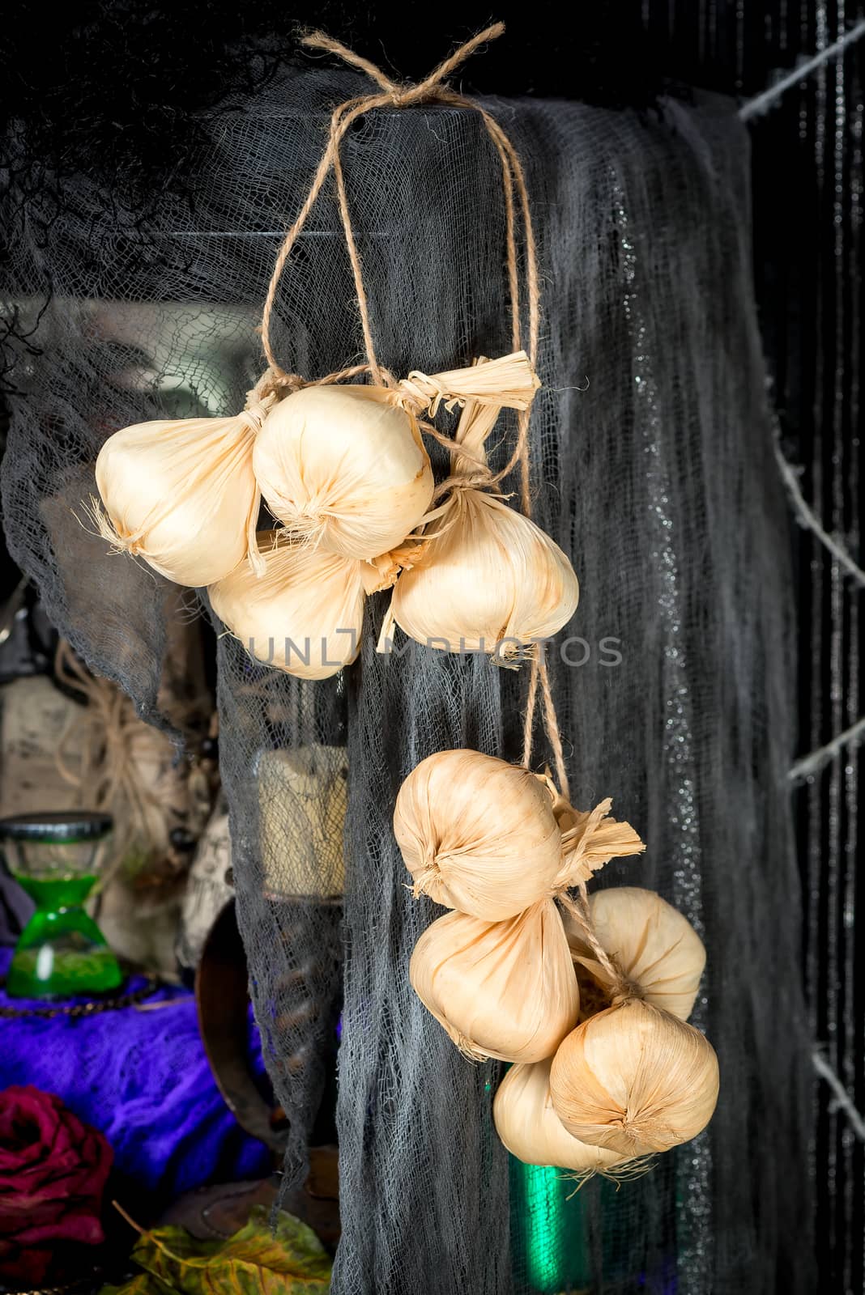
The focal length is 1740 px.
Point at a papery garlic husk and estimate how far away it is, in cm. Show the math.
Position in the image: (486, 583)
Edges: (391, 601), (570, 565)
Size in pixels = √((570 − 391)² + (601 − 565)²) = 183 px
Real size ≈ 5.7 cm
Distance = focal length × real size / size in pixels = 1740 × 5.7 / 183 = 54.2 cm
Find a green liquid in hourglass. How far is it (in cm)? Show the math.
Position in the image: (61, 943)
Edges: (56, 877), (65, 996)
Size in pixels = √((65 − 56)² + (996 − 877)²) = 119 px
Real size ≈ 5.7 cm
Distance = focal length × real size / size in pixels = 1740 × 5.7 / 119 = 83.3 cm
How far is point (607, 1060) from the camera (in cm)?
53.8
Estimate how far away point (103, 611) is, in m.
0.572
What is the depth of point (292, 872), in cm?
59.7
